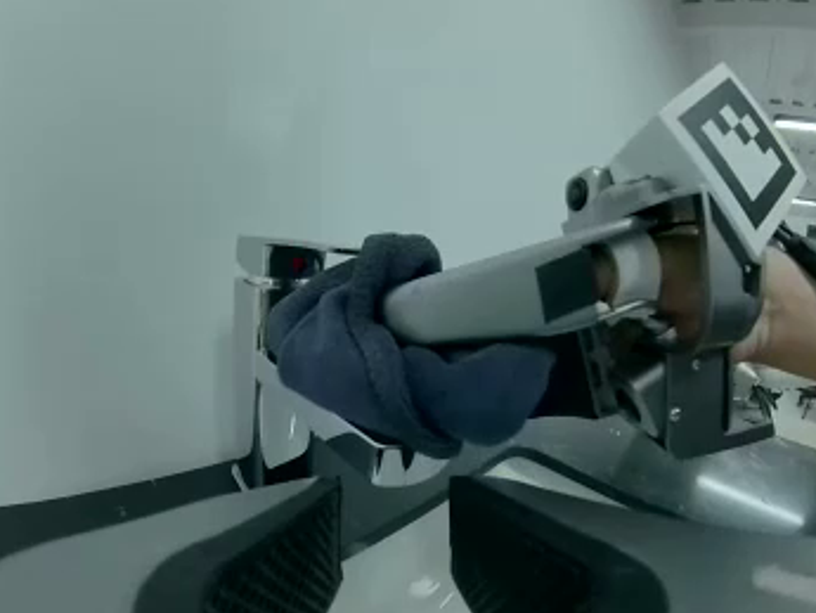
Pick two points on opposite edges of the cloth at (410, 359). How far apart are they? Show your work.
Actual span ~ 9.1 cm
Edges: (315, 275), (503, 442)
Span in the image = sqrt((503 - 315)**2 + (442 - 275)**2) = 251 px
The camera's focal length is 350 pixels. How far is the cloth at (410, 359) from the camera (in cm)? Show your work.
Depth = focal length * actual span / span in the image = 350 * 9.1 / 251 = 12.7 cm
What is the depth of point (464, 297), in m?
0.119
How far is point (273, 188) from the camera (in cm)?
24.6
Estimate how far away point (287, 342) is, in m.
0.130
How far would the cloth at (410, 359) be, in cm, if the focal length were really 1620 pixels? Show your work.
Depth = focal length * actual span / span in the image = 1620 * 9.1 / 251 = 58.7 cm
